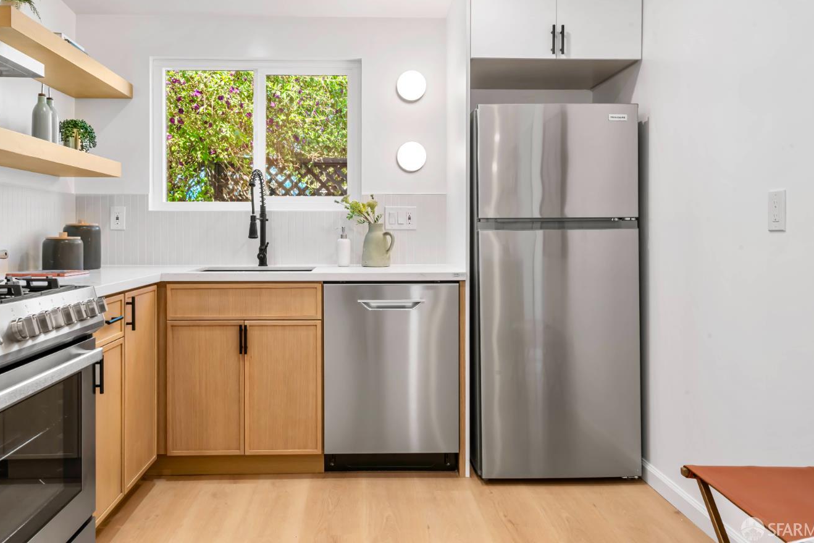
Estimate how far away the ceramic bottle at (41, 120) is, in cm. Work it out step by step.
Opposite edges: (41, 93), (41, 139)
Physical size ≈ 20.6 cm
Size in pixels = 139 - 93 = 46 px
Focal length ≈ 640 px
Distance from the camera = focal length · physical size / size in pixels = 640 · 20.6 / 46 = 286.6 cm
